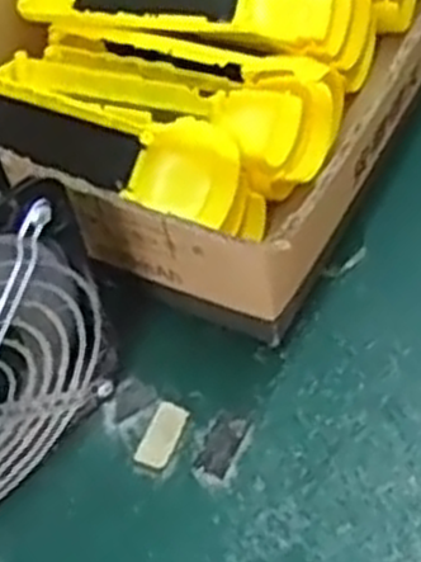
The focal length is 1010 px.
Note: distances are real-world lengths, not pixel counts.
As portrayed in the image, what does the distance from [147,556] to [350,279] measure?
6.43 inches

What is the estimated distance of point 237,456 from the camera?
0.440 meters

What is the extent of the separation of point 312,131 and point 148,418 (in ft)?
0.512

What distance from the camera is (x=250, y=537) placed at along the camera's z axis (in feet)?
1.377

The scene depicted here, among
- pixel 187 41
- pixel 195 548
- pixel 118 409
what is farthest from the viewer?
pixel 187 41

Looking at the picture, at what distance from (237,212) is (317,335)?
69 mm

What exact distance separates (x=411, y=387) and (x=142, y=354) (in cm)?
12.7

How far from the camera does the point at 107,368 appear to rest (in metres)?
0.447

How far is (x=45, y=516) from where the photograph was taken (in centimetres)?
43.4

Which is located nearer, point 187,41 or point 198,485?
point 198,485

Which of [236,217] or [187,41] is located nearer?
[236,217]

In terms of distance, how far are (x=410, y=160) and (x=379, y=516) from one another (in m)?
0.199

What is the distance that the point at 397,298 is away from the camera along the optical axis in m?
0.481

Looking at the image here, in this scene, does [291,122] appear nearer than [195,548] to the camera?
No

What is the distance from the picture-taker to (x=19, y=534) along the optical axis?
0.430m

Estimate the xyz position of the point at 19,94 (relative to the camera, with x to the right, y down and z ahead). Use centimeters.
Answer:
(-9.4, -9.2, 49.3)

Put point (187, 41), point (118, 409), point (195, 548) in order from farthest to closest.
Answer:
point (187, 41)
point (118, 409)
point (195, 548)

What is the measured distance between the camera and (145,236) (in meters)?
0.433

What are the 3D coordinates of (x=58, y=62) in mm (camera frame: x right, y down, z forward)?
(-83, -119, 547)

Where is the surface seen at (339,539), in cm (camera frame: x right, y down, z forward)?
(5.3, 10.5, 41.5)

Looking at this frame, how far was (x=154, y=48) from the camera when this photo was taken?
52.1cm

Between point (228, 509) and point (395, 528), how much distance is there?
0.226 feet

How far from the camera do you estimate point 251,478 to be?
43.4 centimetres
